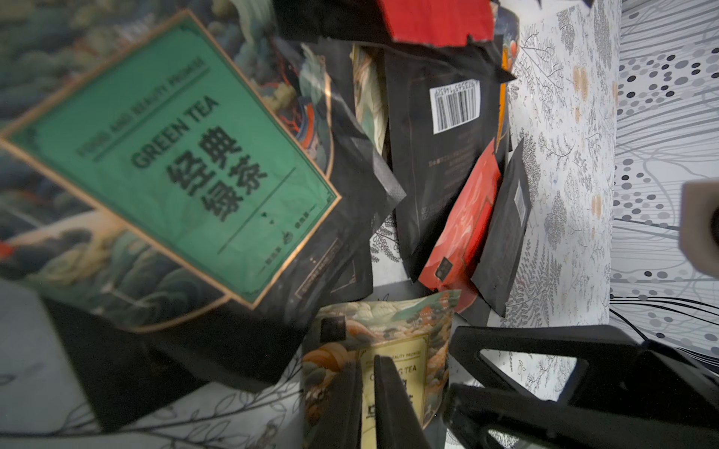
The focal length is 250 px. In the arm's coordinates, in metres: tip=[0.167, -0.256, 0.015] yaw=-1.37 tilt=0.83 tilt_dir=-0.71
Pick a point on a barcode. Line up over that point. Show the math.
Barcode: pixel (455, 98)
Spot straight below the gripper: (363, 369)
Gap right in the image ≈ 0.038 m
Gap up in the image ≈ 0.100 m
Image right, in the arm's axes = (cos(yaw), sin(yaw)) = (cos(-1.37), sin(-1.37)) = (0.199, -0.980)
Image up, in the arm's axes = (-sin(yaw), cos(yaw)) = (0.980, 0.199)
Move = gap right × image right + gap up × image up = 0.038 × (0.199, -0.980) + 0.100 × (0.980, 0.199) = (0.106, -0.017) m
Goal = tip + move = (0.167, -0.256) + (0.106, -0.017) = (0.273, -0.273) m
Distance to move = √(0.106² + (-0.017)²) = 0.107 m
Lined up before moving (within 0.02 m)? 0.107 ≥ 0.02, so no
